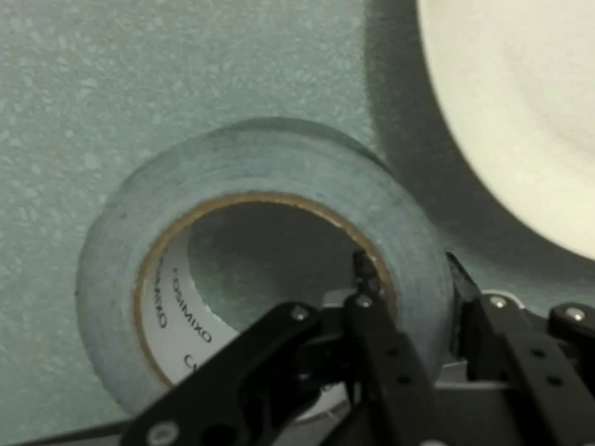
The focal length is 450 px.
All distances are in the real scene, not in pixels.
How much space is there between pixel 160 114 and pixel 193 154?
0.215ft

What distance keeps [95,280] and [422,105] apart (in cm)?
14.9

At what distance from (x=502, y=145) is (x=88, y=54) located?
175mm

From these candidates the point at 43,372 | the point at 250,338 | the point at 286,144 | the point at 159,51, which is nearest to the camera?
the point at 250,338

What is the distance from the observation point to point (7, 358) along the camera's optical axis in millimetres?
240

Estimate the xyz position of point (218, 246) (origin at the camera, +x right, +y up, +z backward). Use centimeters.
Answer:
(-3.8, -1.1, -22.1)

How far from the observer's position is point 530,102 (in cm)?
19.4

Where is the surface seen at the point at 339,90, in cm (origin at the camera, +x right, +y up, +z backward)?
(1.8, 5.8, -19.8)

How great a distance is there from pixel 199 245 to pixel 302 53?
0.327ft

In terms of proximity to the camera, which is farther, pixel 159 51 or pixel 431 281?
pixel 159 51

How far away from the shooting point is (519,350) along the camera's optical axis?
9.5cm

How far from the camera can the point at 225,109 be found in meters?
0.200

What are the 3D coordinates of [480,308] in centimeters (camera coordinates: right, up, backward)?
(5.1, -2.4, -12.5)

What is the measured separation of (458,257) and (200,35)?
0.158m

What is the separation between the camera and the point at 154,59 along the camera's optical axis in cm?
19.2

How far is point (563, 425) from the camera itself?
73 mm

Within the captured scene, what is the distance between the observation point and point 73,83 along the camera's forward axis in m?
0.195

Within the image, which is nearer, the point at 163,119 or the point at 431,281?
the point at 431,281

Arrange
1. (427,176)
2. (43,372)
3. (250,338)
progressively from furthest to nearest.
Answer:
1. (43,372)
2. (427,176)
3. (250,338)

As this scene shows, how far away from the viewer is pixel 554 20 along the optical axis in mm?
184

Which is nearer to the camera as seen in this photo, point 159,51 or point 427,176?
point 159,51

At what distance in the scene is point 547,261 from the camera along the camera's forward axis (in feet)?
0.749

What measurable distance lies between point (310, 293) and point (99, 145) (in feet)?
0.393
